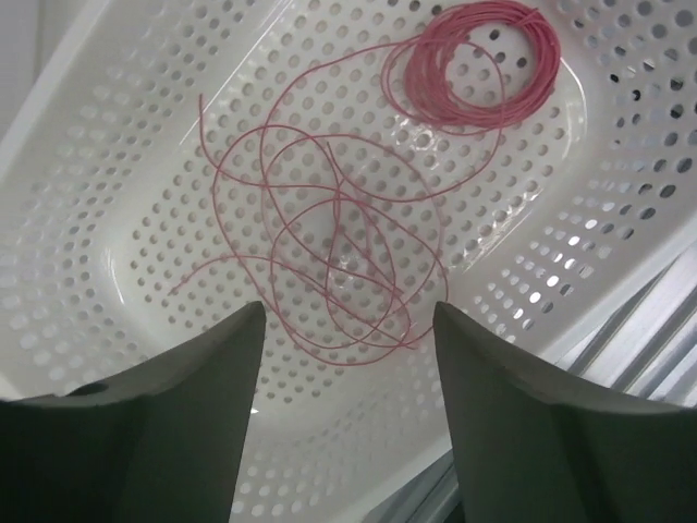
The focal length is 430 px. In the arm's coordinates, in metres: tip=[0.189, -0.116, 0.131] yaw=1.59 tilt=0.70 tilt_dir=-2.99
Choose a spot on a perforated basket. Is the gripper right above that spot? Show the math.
Perforated basket: pixel (579, 209)
Spot straight below the gripper: (368, 260)
Gap right in the image ≈ 0.114 m
Gap up in the image ≈ 0.034 m
Image right, in the arm's axes = (cos(yaw), sin(yaw)) = (cos(1.59), sin(1.59)) = (-0.019, 1.000)
Image up, in the arm's axes = (-sin(yaw), cos(yaw)) = (-1.000, -0.019)
Move = gap right * image right + gap up * image up = 0.114 * (-0.019, 1.000) + 0.034 * (-1.000, -0.019) = (-0.036, 0.113) m
Target = tip + move = (0.189, -0.116) + (-0.036, 0.113) = (0.153, -0.003) m
Distance to move = sqrt((-0.036)^2 + 0.113^2) = 0.119 m
Lined up (within 0.02 m)? 0.119 >= 0.02, so no
